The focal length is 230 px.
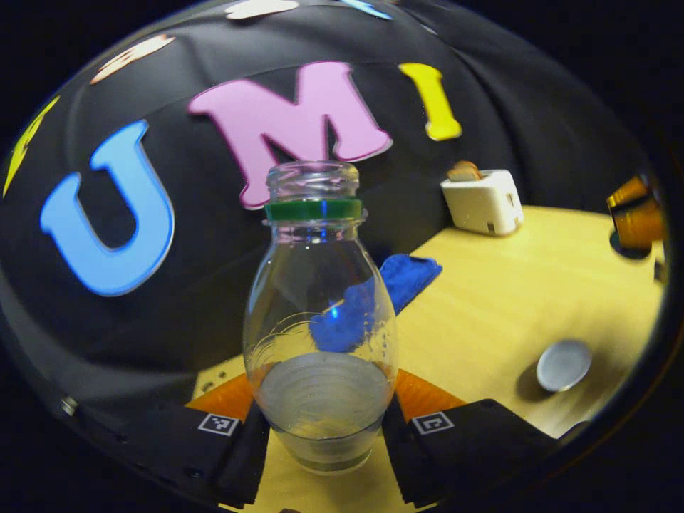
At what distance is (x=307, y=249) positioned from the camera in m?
0.074

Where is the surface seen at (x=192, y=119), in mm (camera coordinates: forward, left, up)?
(238, 227, 252)

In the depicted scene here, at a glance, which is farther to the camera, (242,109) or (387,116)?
(387,116)

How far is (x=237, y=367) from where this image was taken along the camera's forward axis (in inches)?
15.89

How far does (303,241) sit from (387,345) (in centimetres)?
5.3

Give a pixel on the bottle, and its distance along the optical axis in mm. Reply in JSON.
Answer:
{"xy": [320, 313], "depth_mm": 71}

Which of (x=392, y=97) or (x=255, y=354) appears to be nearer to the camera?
(x=255, y=354)

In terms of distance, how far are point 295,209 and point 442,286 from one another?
1.379 feet

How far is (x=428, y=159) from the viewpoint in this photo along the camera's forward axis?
51.2 cm

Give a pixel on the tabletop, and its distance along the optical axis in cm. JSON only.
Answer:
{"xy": [504, 300], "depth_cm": 30.5}

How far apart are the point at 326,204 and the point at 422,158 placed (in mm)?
549

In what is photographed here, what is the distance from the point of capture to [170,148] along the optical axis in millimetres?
244

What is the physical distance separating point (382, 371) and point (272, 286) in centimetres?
5.6

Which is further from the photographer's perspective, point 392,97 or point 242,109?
point 392,97

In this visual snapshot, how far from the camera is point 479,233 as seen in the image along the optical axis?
54.6cm

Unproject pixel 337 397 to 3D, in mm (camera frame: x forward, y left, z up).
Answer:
(70, 0, -60)

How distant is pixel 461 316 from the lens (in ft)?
1.071

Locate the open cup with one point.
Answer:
(563, 365)

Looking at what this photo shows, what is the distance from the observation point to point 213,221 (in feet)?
1.074

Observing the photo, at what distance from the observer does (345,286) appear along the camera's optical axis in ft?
0.243
